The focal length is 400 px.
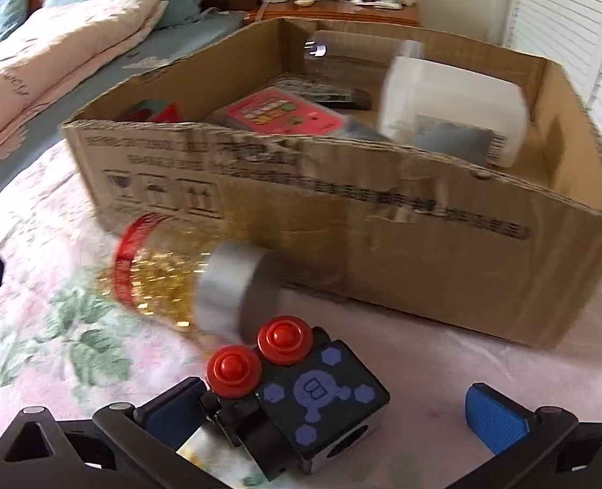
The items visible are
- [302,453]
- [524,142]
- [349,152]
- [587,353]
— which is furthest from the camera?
[524,142]

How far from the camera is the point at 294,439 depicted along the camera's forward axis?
98mm

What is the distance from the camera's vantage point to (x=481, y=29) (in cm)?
118.4

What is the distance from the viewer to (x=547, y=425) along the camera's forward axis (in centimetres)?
6.8

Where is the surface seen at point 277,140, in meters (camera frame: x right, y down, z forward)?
(-0.008, -0.035, 0.132)

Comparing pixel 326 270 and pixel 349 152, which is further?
pixel 326 270

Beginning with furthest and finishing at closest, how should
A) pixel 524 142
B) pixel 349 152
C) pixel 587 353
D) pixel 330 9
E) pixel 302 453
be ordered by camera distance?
pixel 330 9, pixel 524 142, pixel 587 353, pixel 349 152, pixel 302 453

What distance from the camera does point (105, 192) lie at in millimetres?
190

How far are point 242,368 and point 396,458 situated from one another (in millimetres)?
66

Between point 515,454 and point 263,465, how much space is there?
6.9cm

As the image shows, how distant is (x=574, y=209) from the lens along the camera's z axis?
4.01 inches

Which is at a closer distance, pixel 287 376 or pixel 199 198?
pixel 287 376

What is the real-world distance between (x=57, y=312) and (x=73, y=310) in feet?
0.04

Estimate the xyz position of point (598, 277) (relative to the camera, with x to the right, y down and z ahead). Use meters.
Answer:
(0.102, 0.009, 0.111)

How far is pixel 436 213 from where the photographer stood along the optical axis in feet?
0.41

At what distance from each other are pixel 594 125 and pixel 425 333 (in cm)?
13.7

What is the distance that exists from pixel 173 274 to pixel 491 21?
1469 millimetres

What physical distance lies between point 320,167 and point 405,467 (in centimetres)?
10.9

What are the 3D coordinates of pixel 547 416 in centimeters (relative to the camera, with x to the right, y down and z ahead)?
(5.6, 3.8, 7.3)

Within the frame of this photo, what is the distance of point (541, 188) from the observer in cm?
10.6

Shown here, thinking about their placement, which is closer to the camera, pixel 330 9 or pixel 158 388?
pixel 158 388

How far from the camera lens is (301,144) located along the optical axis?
5.10 inches

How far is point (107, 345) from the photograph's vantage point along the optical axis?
0.548ft
